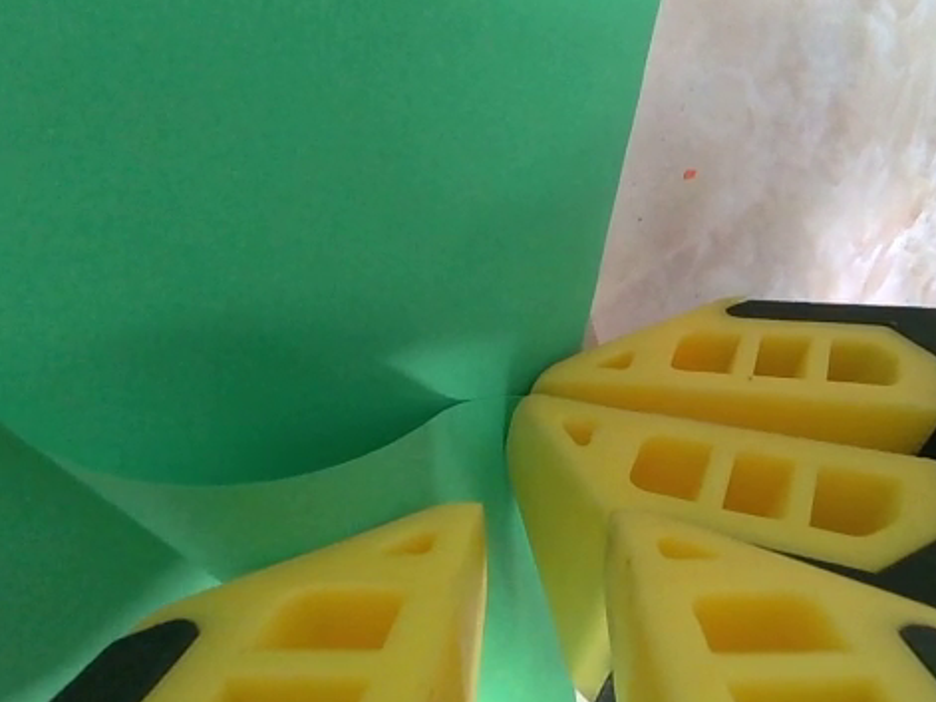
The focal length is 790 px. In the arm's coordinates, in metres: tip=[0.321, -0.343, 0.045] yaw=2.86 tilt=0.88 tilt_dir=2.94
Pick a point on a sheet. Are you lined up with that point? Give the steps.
Sheet: pixel (281, 112)
Spot straight below the gripper: (402, 452)
Gap right in the image: about -0.011 m
Gap up in the image: about 0.050 m
Image right, in the arm's axes = (cos(yaw), sin(yaw)) = (cos(2.86), sin(2.86)) = (-0.961, 0.278)
Image up, in the arm's axes = (-sin(yaw), cos(yaw)) = (-0.278, -0.961)
Move = gap right * image right + gap up * image up = -0.011 * (-0.961, 0.278) + 0.050 * (-0.278, -0.961) = (-0.003, -0.051) m
Goal = tip + move = (0.321, -0.343) + (-0.003, -0.051) = (0.318, -0.394) m
Length of the move = sqrt((-0.003)^2 + (-0.051)^2) = 0.051 m
Lined up (within 0.02 m)? 0.051 >= 0.02, so no
